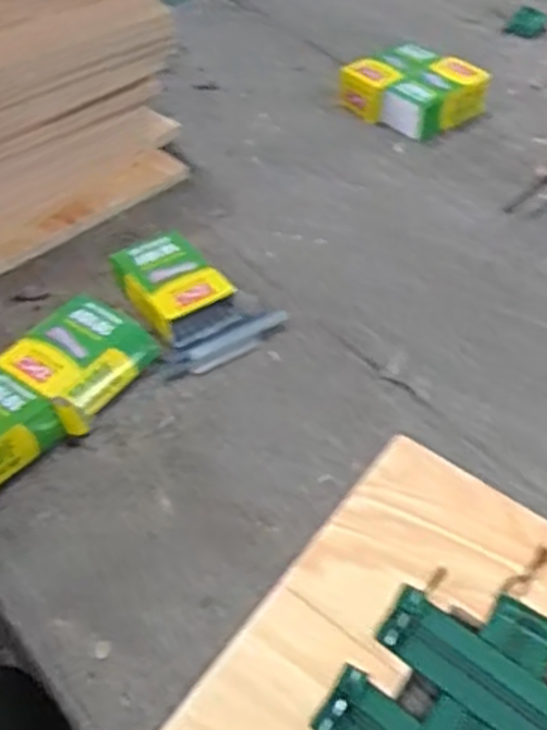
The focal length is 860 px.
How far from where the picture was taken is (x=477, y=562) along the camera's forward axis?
0.635 meters

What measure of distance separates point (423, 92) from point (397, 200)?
0.542 feet

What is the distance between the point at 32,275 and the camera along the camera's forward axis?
33.63 inches

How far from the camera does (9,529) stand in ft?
2.164

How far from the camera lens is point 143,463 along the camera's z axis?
2.309 ft

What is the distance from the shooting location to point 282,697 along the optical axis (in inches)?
22.52

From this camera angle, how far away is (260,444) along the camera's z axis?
2.360 ft

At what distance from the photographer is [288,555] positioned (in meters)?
0.651

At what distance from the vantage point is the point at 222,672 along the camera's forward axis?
1.904 feet

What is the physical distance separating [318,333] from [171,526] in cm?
23.8

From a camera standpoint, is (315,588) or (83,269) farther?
(83,269)

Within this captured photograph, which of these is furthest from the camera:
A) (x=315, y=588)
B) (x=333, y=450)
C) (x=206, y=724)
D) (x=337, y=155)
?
(x=337, y=155)

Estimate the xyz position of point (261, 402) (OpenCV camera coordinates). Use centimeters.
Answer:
(-1.1, 3.0, 75.0)

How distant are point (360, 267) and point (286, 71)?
0.431 meters

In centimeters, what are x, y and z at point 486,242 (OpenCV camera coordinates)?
(21.7, -12.9, 89.2)

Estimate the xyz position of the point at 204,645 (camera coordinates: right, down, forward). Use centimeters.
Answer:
(-4.8, 18.6, 61.0)

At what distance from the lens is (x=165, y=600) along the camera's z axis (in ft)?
2.071

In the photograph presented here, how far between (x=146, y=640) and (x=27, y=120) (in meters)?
0.483

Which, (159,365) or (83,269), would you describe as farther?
(83,269)

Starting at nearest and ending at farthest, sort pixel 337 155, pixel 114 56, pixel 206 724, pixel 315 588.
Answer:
pixel 206 724 → pixel 315 588 → pixel 114 56 → pixel 337 155

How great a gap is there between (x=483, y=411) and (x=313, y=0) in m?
0.860

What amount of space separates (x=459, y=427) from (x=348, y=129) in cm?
46.3

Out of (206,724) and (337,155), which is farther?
(337,155)
